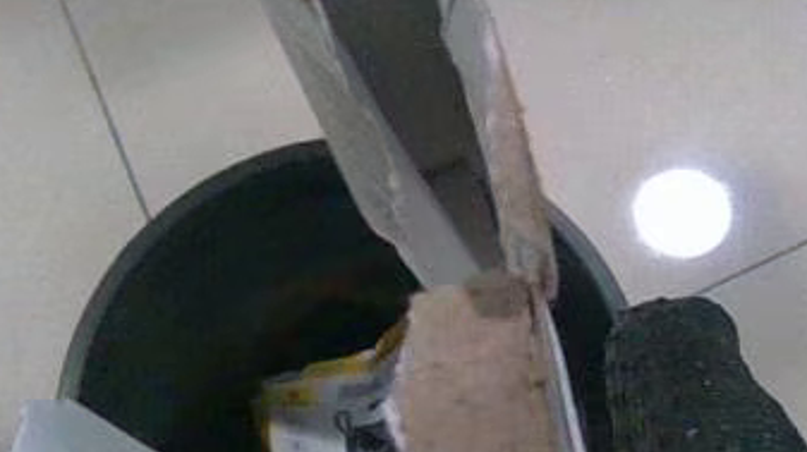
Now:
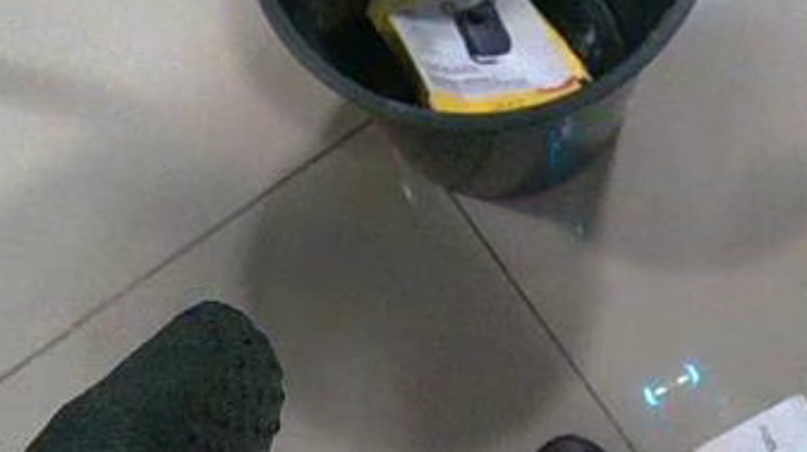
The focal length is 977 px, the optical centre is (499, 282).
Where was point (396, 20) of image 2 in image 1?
[276, 430]
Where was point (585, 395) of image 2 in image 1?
out of view
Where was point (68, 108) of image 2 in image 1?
out of view
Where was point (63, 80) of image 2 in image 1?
out of view
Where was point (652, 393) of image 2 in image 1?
out of view
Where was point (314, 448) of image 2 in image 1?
out of view
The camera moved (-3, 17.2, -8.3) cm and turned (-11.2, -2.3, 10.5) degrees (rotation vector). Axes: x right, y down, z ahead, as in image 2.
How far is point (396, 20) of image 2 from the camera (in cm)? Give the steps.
In image 1: (276, 430)
Lens distortion: small
Without the rotation = (276, 430) rotated by (11.2, 2.3, -10.5) degrees = (332, 272)
Shift in y = 272 - 20 = 252 px
Pixels from centre = 272 - 282 = -10 px
Depth = (focal length * move down - pixels from centre * move ahead) / shift = (977 * 17.2 - (-10) * (-8.3)) / 252 = (16804.4 - 83) / 252 = 16721.4 / 252 = 66.4 cm
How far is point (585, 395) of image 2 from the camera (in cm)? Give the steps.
In image 1: out of view, so can't triangulate
Estimated depth ~ 69.5 cm
